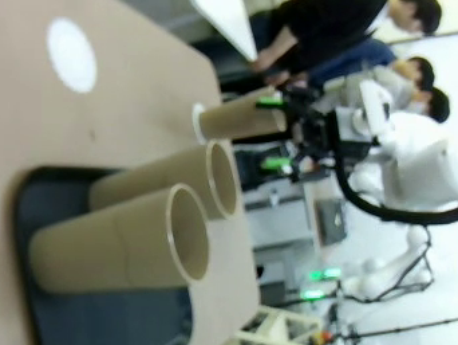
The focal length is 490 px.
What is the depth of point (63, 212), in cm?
51.7
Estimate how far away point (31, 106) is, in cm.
49.2
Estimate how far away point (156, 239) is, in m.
0.38
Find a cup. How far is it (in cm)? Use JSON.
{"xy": [147, 240], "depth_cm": 38.8}
